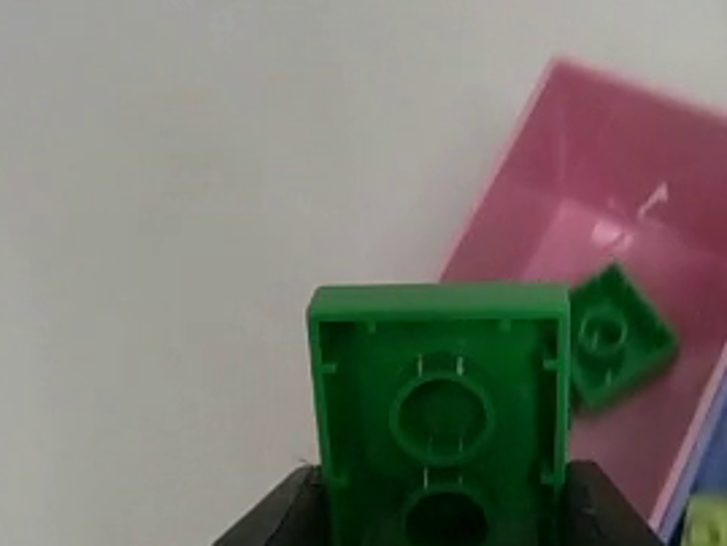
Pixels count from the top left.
Depth estimate for the spot at column 574, row 301, please. In mm, please.
303 mm

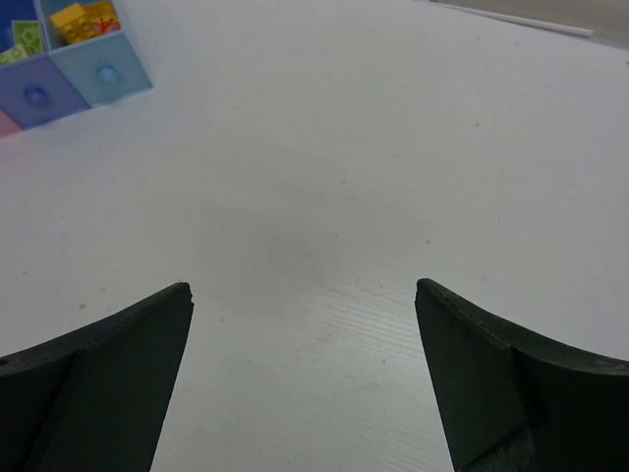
Depth estimate for the spot at column 578, row 282, please. In mm, please.
356 mm

